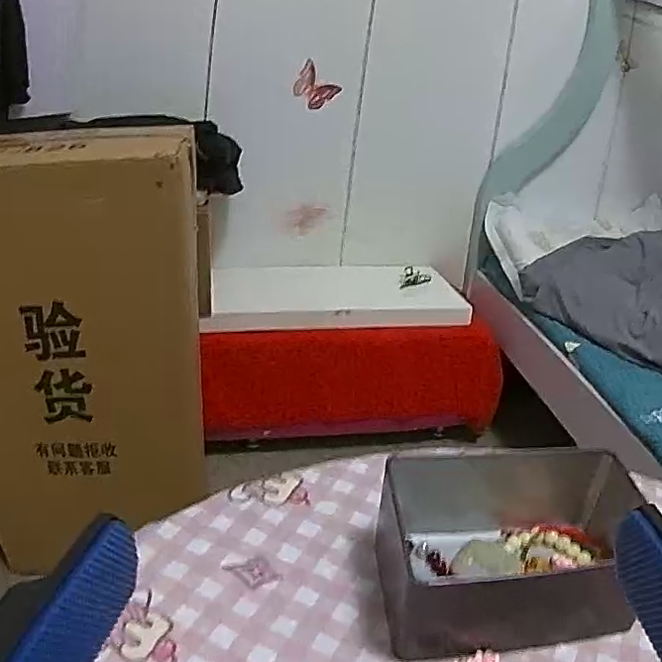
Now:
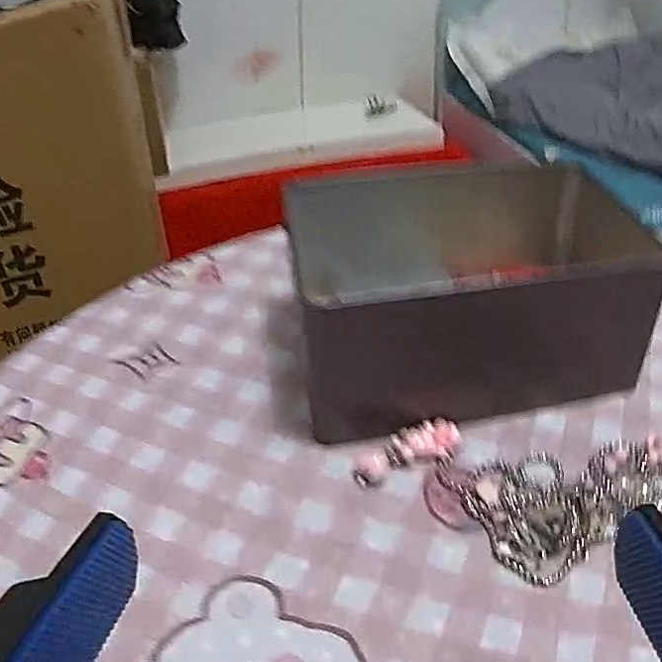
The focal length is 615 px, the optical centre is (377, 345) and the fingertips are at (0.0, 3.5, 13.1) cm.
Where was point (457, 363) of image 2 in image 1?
[507, 616]
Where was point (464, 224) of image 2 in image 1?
[514, 485]
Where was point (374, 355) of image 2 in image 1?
[452, 611]
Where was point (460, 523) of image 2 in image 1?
out of view
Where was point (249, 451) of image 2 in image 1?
[342, 661]
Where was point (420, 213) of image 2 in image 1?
[484, 478]
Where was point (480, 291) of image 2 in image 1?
[528, 576]
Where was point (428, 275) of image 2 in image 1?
[482, 523]
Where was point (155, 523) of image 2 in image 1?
out of view
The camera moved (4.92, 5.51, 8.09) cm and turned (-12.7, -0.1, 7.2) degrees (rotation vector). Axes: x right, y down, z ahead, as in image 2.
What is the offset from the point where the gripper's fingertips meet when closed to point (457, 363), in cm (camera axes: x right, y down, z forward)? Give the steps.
Same point in image 1: (507, 616)
Lens distortion: too large to triangulate
Estimated depth ≈ 22.1 cm
Right of the camera = (x − centre x) × depth ÷ focal length = (457 − 377) × 22.1 ÷ 615 = 2.9 cm
Down from the camera = (y − centre y) × depth ÷ focal length = (363 − 345) × 22.1 ÷ 615 = 0.6 cm
From the fingertips = (right, down, depth) − fingertips = (2.9, 0.6, 22.1) − (0.0, 3.5, 13.1) = (2.9, -2.9, 9.0) cm
Would closing now pinch that exact spot? no
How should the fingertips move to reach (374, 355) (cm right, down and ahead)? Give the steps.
Same point in image 1: (452, 611)
Lens distortion: too large to triangulate
Estimated depth ≈ 21.1 cm
Right of the camera = (x − centre x) × depth ÷ focal length = (374 − 377) × 21.1 ÷ 615 = -0.1 cm
Down from the camera = (y − centre y) × depth ÷ focal length = (355 − 345) × 21.1 ÷ 615 = 0.3 cm
From the fingertips = (right, down, depth) − fingertips = (-0.1, 0.3, 21.1) − (0.0, 3.5, 13.1) = (-0.1, -3.2, 8.0) cm
Would closing now pinch that exact spot? no
